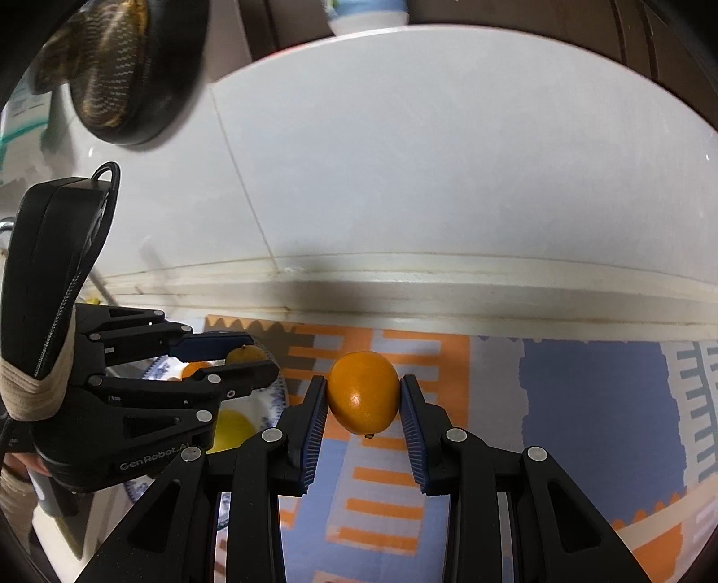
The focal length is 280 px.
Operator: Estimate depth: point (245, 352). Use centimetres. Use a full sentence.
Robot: The distance between the lens and point (245, 352) is 16.5 cm.
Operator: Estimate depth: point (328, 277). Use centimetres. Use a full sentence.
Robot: The distance between the lens and point (328, 277) is 25.9 cm.
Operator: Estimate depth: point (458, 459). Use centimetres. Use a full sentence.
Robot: The distance between the lens and point (458, 459) is 7.0 cm.
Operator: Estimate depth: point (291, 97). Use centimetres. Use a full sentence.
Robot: The distance between the lens and point (291, 97) is 14.7 cm.
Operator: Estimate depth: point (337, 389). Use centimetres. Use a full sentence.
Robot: The distance between the lens and point (337, 389) is 11.1 cm.
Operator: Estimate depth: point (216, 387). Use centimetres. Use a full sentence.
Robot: The distance between the lens and point (216, 387) is 11.8 cm.
